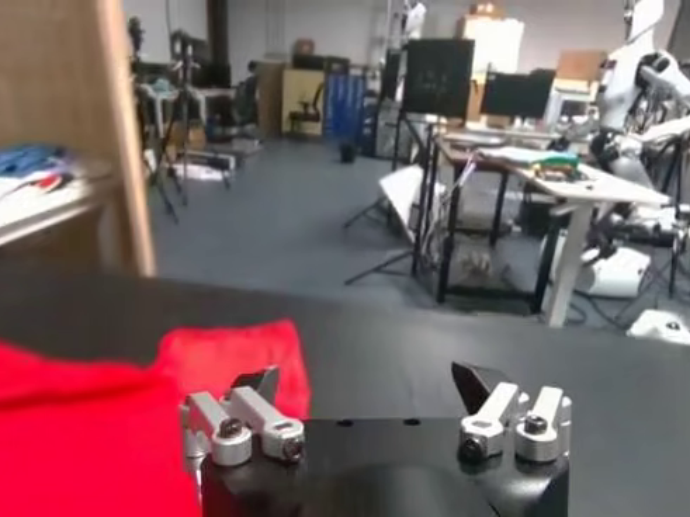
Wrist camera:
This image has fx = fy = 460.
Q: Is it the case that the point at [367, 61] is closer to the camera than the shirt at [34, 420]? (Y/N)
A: N
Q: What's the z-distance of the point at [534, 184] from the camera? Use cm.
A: 146.2 centimetres
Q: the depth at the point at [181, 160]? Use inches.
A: 186.9 inches
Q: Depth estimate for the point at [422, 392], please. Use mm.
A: 450 millimetres
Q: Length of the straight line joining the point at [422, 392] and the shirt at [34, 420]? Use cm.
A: 33.9 centimetres
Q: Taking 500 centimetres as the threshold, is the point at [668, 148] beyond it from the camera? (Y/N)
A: N
